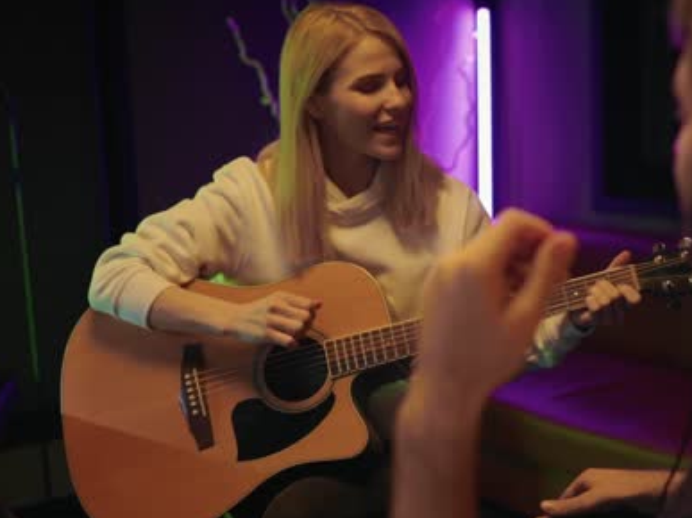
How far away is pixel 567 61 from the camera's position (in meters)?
4.04

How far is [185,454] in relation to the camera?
7.40 ft

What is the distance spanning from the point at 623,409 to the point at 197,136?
1944mm

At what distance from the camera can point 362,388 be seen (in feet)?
7.38

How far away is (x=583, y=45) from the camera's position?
13.0 feet

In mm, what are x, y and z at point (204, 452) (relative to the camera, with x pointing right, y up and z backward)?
(-285, -397, -2246)

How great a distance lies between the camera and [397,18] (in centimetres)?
435

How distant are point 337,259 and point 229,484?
52cm

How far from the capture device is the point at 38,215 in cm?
416

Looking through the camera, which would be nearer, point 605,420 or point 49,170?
point 605,420

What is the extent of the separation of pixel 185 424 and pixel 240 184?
0.53m

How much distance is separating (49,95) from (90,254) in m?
0.60

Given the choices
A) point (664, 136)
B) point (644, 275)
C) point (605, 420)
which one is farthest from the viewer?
point (664, 136)

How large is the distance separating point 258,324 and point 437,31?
2.53 m

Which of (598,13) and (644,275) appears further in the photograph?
(598,13)

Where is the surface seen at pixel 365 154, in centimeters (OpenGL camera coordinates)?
(5, 23, -242)

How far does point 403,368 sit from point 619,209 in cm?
188

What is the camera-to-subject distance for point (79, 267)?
4239mm

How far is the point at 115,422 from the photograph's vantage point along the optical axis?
2.29 meters

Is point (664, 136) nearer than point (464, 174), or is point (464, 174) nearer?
point (664, 136)

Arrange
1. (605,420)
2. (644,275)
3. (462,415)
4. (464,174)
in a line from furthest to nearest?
1. (464,174)
2. (605,420)
3. (644,275)
4. (462,415)

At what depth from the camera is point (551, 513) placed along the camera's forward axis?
1415 millimetres

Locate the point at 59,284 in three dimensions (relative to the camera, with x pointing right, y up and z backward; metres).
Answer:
(-1.06, -0.10, -4.23)
